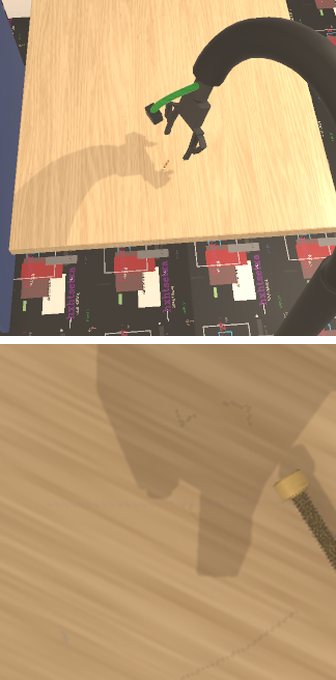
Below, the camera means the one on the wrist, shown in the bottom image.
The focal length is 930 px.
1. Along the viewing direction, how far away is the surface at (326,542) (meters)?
0.173 meters.
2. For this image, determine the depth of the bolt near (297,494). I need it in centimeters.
17.4 centimeters.
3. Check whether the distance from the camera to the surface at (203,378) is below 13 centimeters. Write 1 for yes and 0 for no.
0
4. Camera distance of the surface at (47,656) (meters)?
0.192 meters.
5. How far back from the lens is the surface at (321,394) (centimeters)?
17.6 centimeters.
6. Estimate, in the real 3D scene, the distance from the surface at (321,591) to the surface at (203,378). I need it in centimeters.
4.7 centimeters.
